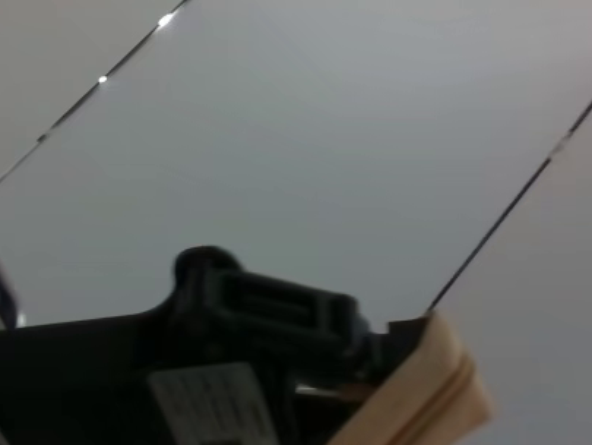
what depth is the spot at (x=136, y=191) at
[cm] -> The spot at (x=136, y=191) sits about 78.1 cm away.
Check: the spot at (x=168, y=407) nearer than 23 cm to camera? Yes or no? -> no
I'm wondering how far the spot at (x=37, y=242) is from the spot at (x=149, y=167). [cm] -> Around 11.9 cm, point to point.
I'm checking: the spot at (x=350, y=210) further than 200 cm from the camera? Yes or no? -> no
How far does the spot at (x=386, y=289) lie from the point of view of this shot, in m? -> Roughly 0.906 m from the viewpoint.
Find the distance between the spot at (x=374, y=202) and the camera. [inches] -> Looks like 35.3 in.
